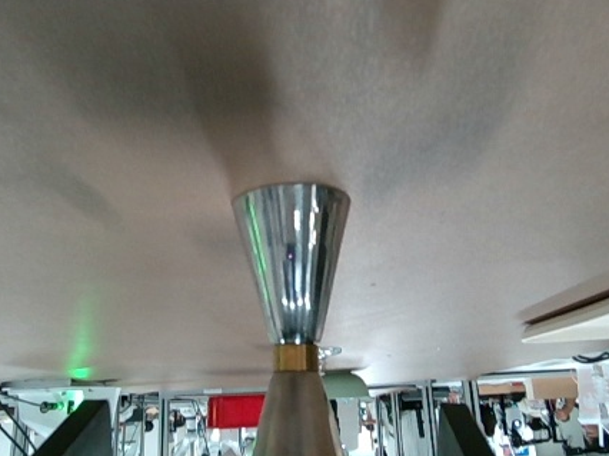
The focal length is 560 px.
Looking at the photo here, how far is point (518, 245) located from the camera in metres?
0.26

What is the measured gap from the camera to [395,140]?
0.487 ft

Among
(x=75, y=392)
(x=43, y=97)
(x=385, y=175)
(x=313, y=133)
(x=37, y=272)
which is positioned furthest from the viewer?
(x=75, y=392)

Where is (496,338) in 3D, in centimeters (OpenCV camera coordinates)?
(23.0, 13.2, 66.1)

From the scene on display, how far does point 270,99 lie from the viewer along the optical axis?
0.413ft

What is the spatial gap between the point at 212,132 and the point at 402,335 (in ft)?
1.58

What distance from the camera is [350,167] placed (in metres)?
0.16

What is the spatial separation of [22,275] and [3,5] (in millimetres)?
204

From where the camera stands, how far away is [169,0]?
0.09 m

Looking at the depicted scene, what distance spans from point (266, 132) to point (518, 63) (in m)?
0.06

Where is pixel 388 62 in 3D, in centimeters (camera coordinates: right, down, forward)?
(1.7, -3.4, 11.3)

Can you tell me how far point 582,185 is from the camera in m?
0.18

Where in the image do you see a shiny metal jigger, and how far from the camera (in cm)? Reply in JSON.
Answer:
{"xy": [293, 290], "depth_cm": 17.5}

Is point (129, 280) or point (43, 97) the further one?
point (129, 280)

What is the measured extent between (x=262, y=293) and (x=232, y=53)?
0.09 meters

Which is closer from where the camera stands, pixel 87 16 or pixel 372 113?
pixel 87 16

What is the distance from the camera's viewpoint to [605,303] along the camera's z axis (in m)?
0.40

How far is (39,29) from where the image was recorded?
3.90 inches
